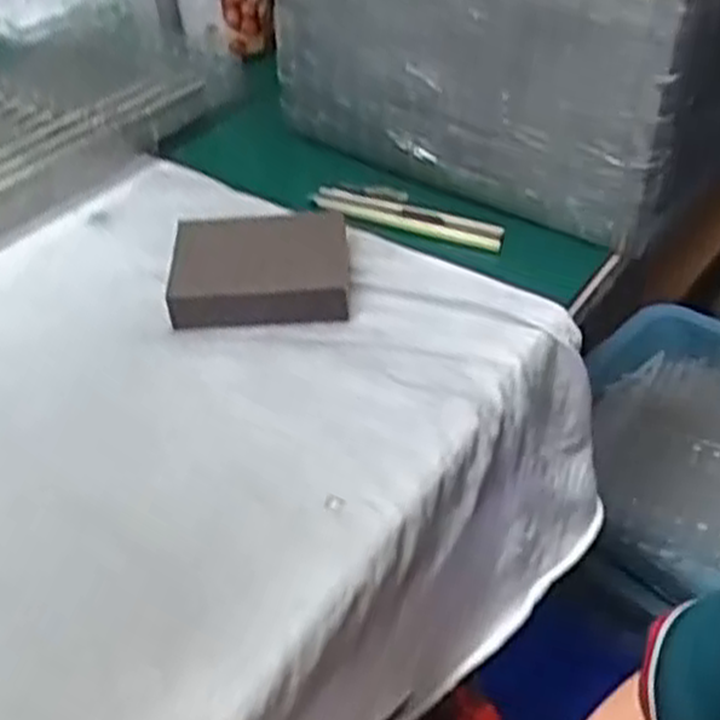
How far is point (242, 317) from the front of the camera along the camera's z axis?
50.1cm

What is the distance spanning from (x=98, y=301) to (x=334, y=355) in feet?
0.469

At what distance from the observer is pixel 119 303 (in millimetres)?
530

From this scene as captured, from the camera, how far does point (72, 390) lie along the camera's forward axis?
1.564ft

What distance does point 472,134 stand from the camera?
560 millimetres

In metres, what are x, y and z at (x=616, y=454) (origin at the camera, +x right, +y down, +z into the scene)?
(0.209, 0.077, 0.766)

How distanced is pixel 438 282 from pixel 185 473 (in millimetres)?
184

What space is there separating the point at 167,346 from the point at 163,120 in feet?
0.632

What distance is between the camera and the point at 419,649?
0.520m

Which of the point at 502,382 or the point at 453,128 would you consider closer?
the point at 502,382

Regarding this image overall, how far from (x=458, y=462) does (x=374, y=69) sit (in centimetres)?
25.6

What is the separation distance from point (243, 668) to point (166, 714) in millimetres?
33

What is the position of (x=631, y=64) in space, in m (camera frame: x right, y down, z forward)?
(0.129, -0.140, 0.451)

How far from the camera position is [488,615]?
517 millimetres

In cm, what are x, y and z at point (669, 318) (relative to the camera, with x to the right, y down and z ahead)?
(31.1, -4.1, 94.6)

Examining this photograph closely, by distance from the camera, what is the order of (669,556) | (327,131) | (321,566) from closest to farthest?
(321,566), (327,131), (669,556)

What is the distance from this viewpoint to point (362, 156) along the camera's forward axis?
0.617 meters

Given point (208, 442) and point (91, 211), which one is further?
point (91, 211)

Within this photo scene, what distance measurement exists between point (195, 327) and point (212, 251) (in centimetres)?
4.4

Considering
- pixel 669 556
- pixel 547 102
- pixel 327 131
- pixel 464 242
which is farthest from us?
pixel 669 556

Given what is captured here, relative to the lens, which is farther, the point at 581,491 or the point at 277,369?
the point at 581,491

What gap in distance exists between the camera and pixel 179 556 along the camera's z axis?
0.400m

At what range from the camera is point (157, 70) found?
2.273 ft
